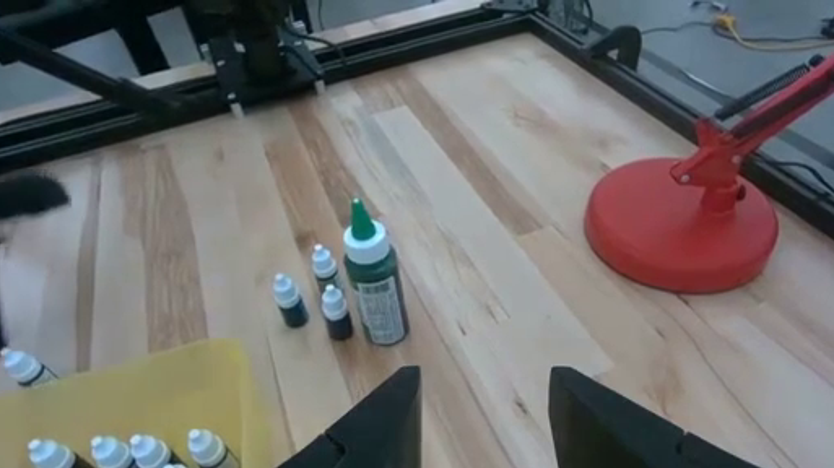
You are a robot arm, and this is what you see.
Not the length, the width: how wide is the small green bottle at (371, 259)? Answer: 3.2 centimeters
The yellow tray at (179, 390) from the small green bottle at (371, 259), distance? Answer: 14.8 centimeters
